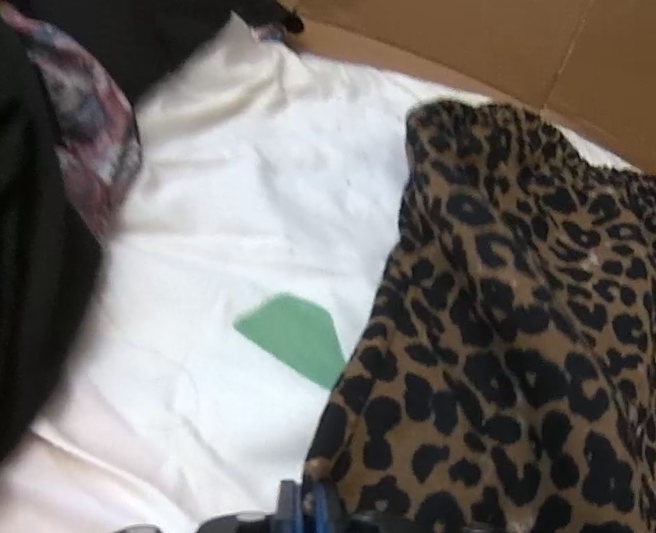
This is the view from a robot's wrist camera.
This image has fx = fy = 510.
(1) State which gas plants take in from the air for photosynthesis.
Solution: Plants take in carbon dioxide for photosynthesis.
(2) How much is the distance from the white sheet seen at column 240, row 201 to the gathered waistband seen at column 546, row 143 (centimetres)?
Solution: 25.0cm.
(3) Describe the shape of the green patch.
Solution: an irregular polygon with straight edges
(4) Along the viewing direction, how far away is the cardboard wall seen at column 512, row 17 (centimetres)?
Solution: 53.5cm.
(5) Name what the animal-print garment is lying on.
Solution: white fabric
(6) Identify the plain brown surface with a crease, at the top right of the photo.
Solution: cardboard
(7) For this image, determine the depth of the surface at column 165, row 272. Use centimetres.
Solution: 25.2cm.
